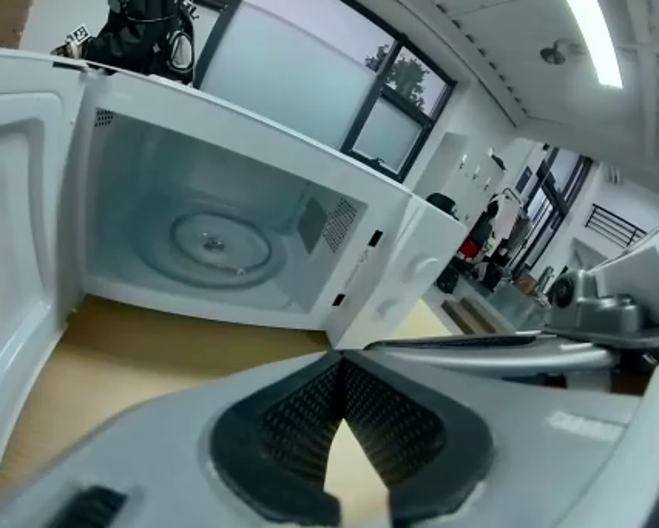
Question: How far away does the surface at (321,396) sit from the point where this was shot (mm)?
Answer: 95

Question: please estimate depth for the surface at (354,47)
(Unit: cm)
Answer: 175.7

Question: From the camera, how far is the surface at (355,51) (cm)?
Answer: 178.8

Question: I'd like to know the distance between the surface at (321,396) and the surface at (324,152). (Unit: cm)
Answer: 19.1

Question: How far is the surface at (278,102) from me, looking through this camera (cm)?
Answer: 189.6

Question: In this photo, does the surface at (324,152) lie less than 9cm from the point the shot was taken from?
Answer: no

